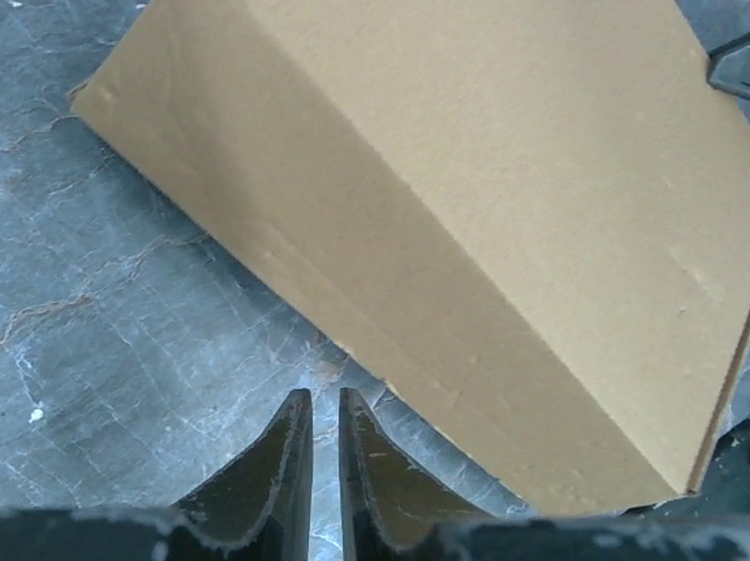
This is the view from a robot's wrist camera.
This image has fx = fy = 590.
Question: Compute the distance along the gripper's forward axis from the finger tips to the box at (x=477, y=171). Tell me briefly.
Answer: The axial distance from the jaws to the box at (x=477, y=171) is 0.073 meters.

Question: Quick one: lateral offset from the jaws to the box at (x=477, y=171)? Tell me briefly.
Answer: Taken left-right from the claw, the box at (x=477, y=171) is located 0.048 meters right.

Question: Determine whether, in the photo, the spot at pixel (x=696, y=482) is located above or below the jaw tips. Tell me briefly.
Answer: The spot at pixel (x=696, y=482) appears below the jaw tips in the photo.

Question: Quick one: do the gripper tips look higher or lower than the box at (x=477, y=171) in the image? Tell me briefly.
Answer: The gripper tips are lower in the image.

